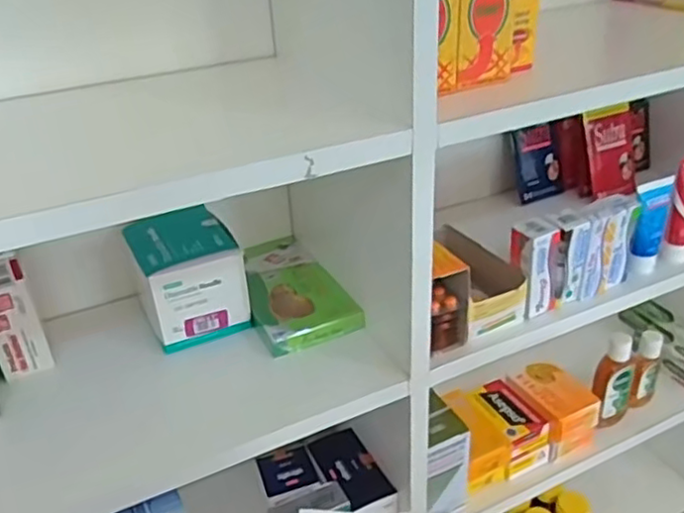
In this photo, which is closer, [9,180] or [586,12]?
[9,180]

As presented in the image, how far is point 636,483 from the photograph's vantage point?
1.030 metres

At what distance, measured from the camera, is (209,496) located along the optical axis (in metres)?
0.686

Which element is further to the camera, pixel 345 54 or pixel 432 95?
pixel 345 54

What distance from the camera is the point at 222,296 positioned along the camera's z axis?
60.0cm

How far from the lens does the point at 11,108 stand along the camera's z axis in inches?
23.47

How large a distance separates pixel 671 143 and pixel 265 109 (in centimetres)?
51.8

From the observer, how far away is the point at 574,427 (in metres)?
0.724

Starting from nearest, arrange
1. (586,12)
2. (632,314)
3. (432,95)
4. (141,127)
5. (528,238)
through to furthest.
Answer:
(432,95), (528,238), (141,127), (586,12), (632,314)

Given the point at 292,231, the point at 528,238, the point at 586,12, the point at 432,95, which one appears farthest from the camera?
the point at 586,12

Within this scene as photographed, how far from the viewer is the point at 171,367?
2.078 feet

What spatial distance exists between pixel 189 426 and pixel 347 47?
394 millimetres

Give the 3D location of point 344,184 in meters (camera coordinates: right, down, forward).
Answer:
(0.002, -0.062, 0.569)

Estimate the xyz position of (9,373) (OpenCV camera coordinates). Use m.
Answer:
(-0.285, 0.101, 0.569)

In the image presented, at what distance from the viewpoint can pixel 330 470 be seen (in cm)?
67.9

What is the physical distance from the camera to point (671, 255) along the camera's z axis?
685mm

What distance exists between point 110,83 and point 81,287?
0.206 m

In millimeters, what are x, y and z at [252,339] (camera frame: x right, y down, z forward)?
(-86, 79, 636)

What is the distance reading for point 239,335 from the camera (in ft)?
2.080

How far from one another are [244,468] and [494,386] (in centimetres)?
30.0

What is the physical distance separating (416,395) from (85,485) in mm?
308

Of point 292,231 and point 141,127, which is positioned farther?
point 292,231

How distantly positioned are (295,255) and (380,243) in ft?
0.620
